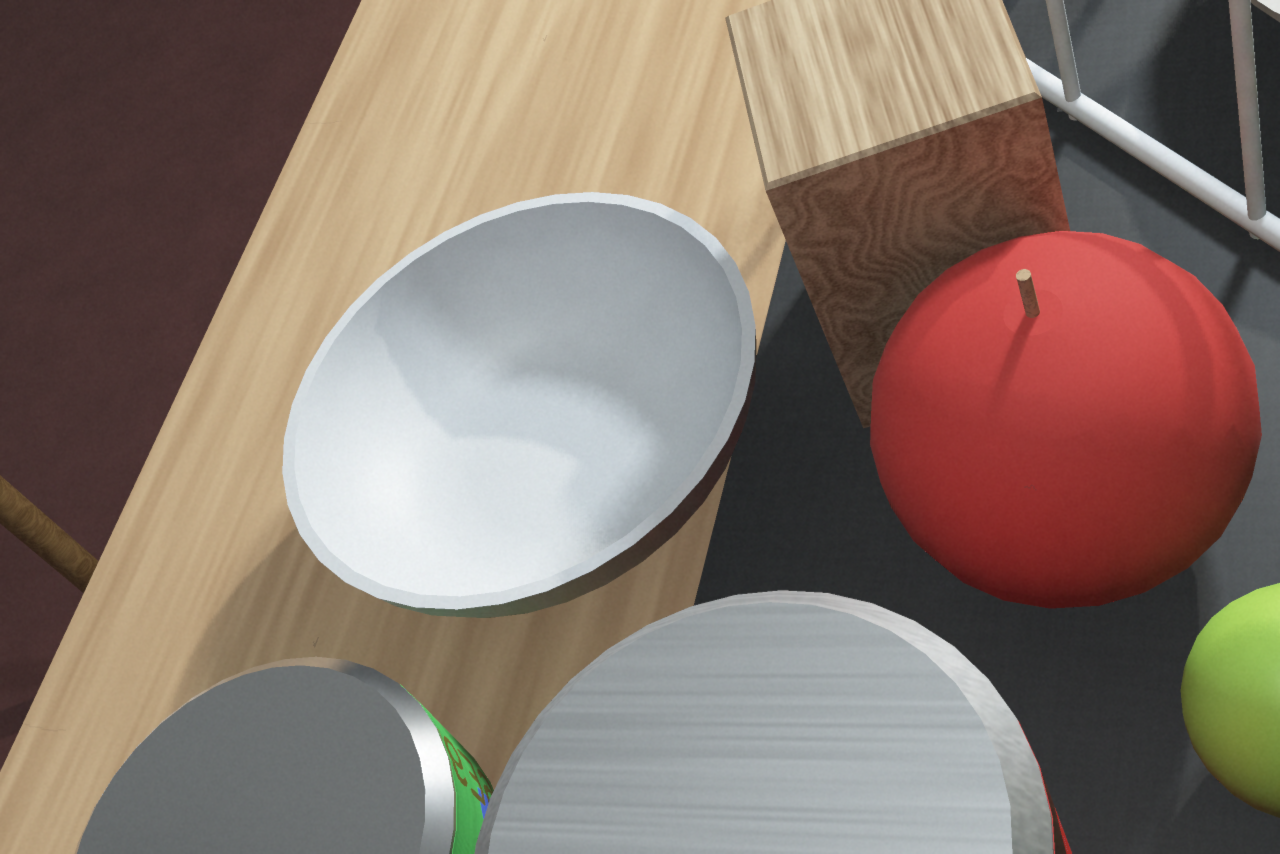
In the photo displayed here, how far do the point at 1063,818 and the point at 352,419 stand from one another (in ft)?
0.616

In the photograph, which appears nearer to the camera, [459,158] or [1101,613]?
[1101,613]

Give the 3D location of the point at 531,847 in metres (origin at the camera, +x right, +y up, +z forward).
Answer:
(-0.014, -0.053, 0.209)

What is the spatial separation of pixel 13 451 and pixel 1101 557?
1.639 m

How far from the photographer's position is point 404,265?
0.401m

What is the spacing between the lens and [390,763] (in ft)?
1.039

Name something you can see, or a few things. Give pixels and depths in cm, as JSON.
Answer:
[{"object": "bowl", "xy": [523, 406], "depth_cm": 40.0}]

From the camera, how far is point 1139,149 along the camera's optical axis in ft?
1.241

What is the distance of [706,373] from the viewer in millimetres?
378

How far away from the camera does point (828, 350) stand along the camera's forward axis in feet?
1.256

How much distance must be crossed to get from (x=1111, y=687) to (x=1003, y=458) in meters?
0.060

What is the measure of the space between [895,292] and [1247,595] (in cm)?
9.2

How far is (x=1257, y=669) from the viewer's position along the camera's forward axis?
0.265m

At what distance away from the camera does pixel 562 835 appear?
0.208 m

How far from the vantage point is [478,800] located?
325mm

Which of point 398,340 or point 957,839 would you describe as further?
point 398,340

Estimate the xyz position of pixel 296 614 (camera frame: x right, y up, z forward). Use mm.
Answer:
(-81, -44, 393)
